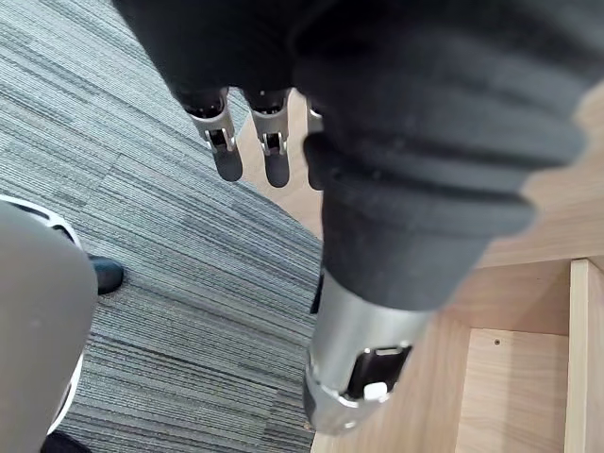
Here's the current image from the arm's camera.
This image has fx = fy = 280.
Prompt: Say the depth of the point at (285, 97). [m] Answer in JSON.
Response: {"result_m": 0.123}

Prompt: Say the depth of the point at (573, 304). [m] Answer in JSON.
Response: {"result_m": 0.342}

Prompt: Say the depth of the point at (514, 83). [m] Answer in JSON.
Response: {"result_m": 0.036}

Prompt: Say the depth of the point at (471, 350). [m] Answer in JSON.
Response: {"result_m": 0.745}

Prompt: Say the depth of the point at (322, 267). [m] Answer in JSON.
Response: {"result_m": 0.061}

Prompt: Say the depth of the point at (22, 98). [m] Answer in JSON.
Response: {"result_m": 0.487}

